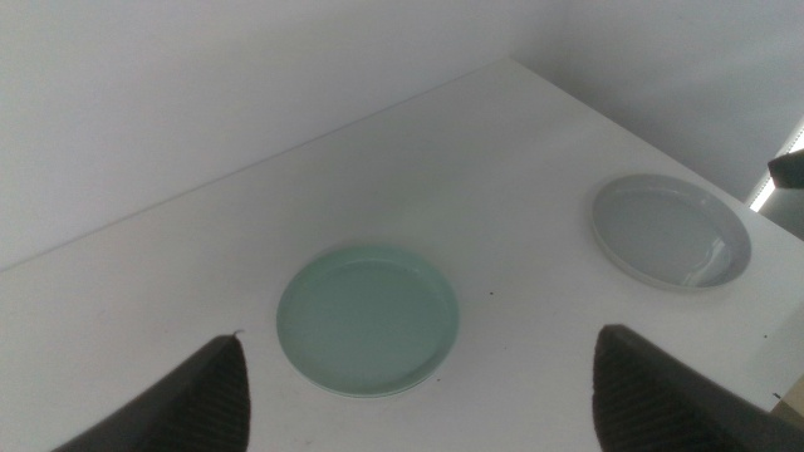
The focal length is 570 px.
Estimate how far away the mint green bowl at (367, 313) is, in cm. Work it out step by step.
Real size: about 18.5 cm
Edges: (277, 321), (457, 321)
Apparent size = 457 - 277 = 180 px
Depth = focal length * real size / apparent size = 570 * 18.5 / 180 = 58.6 cm
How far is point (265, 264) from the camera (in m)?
0.644
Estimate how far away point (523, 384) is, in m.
0.551
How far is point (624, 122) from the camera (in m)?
1.021
